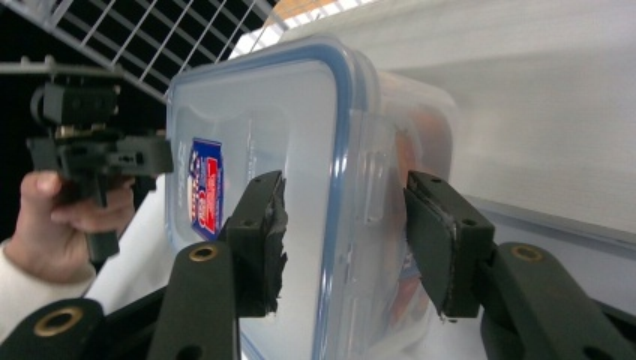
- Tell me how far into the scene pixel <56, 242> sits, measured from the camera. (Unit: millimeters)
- 316 mm
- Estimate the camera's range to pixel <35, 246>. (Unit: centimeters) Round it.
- 31 cm
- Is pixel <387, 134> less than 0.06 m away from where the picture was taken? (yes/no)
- no
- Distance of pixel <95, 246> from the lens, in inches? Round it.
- 12 in
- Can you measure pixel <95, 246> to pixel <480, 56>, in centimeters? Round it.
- 36 cm
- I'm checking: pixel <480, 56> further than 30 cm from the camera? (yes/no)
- no
